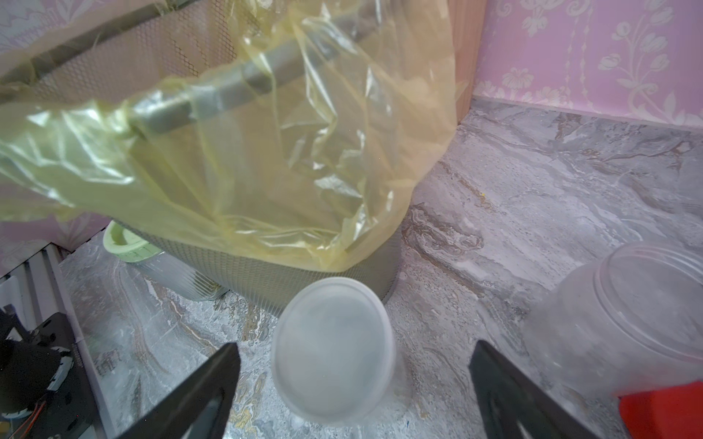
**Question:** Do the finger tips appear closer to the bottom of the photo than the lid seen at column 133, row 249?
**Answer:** yes

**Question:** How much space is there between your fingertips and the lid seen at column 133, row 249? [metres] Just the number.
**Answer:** 0.250

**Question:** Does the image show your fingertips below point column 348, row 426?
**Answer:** no

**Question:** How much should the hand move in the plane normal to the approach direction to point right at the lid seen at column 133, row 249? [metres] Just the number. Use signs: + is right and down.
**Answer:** -0.209, 0.043

